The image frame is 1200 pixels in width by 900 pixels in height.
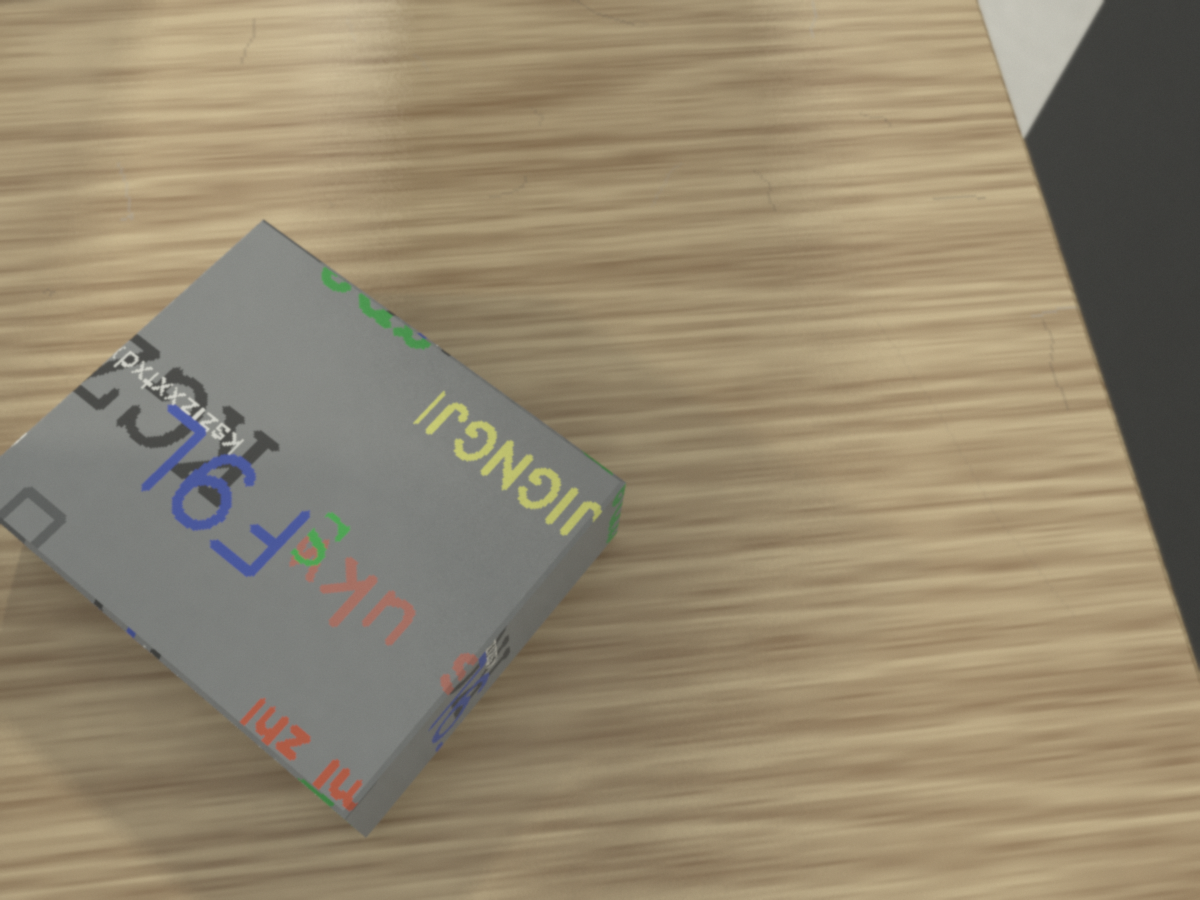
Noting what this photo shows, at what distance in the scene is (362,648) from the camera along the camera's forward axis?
19.4 centimetres

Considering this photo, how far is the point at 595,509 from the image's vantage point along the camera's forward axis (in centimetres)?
20.7

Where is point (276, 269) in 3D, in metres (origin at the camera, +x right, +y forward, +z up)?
(-0.061, 0.223, 0.034)

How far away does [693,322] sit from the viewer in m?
0.255

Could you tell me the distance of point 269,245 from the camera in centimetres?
22.5

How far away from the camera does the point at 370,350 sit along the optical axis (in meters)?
0.217

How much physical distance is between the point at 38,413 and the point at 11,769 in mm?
70

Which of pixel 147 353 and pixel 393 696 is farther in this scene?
pixel 147 353

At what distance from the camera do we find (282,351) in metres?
0.216

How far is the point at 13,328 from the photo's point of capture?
246 millimetres

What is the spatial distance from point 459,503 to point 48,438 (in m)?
0.073

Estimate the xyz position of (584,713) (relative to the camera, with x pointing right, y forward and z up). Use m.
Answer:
(-0.003, 0.219, -0.049)

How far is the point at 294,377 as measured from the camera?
21.4cm

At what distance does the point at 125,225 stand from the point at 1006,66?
1.378 meters

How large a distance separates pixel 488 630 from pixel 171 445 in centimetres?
6.5

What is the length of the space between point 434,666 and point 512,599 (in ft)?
0.055

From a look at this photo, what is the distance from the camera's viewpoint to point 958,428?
9.74 inches

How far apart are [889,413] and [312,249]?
128 millimetres

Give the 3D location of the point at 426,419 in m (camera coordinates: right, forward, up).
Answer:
(-0.031, 0.212, 0.005)

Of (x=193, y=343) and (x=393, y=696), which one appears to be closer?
(x=393, y=696)
